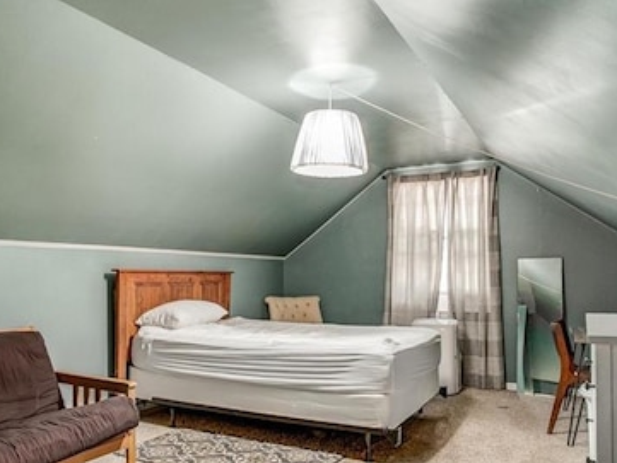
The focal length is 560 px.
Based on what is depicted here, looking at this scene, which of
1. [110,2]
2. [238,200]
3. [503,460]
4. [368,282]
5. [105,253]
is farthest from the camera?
[368,282]

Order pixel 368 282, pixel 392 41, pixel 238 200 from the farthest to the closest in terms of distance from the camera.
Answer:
pixel 368 282
pixel 238 200
pixel 392 41

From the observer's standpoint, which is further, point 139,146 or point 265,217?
point 265,217

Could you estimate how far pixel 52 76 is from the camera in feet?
8.95

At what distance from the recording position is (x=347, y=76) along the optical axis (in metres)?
3.43

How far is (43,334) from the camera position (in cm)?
370

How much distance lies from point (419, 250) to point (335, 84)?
294 centimetres

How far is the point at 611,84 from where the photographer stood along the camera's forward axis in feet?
6.77

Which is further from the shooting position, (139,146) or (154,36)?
(139,146)

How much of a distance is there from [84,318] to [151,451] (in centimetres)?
125

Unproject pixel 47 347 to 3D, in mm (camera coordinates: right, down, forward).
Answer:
(-1819, 806, 3610)

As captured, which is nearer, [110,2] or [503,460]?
[110,2]

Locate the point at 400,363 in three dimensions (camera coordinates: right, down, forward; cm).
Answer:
(58, 85, 365)

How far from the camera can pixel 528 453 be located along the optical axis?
3710mm

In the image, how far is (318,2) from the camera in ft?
8.09

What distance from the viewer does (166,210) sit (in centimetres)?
449

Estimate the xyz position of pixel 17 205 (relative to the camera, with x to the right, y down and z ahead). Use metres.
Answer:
(-1.83, -0.17, 3.31)

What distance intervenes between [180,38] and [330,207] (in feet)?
12.5

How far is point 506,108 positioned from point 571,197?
101 inches

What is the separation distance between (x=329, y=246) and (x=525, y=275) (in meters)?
2.09

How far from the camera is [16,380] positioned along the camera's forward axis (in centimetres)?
297

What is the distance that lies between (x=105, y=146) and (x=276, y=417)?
7.04 feet

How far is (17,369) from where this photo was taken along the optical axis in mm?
3005
